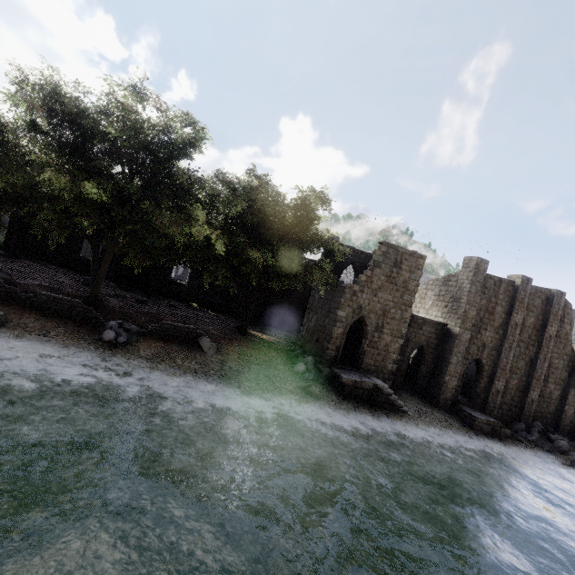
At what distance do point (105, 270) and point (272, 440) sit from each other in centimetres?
1264

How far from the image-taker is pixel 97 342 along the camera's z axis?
44.8ft

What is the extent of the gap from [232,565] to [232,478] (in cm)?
272

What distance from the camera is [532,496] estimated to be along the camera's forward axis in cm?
1575

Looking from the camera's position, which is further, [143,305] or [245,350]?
[143,305]

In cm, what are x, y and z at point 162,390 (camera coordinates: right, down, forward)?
(-529, 435, 1225)

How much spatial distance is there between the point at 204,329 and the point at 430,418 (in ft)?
56.6

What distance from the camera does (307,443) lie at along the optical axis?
12.6 m

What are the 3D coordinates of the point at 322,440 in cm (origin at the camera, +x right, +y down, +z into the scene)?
(163, 702, 1334)

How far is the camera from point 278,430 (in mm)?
12726

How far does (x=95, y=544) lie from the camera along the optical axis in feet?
20.2

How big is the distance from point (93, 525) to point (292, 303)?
28490 mm

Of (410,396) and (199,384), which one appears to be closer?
(199,384)

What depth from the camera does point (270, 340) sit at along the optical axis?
76.5 feet

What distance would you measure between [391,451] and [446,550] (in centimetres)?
534

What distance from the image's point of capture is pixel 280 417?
1368 cm

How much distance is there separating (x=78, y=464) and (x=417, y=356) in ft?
87.2

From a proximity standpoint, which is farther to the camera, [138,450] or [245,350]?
[245,350]

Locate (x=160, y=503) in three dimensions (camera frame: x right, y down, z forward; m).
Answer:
(-3.35, 5.72, 7.66)

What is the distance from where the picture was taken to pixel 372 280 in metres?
21.3

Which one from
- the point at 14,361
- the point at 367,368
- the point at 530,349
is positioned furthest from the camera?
the point at 530,349

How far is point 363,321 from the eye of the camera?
21.4 meters

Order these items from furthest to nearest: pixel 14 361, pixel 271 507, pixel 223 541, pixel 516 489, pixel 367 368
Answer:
1. pixel 367 368
2. pixel 516 489
3. pixel 14 361
4. pixel 271 507
5. pixel 223 541
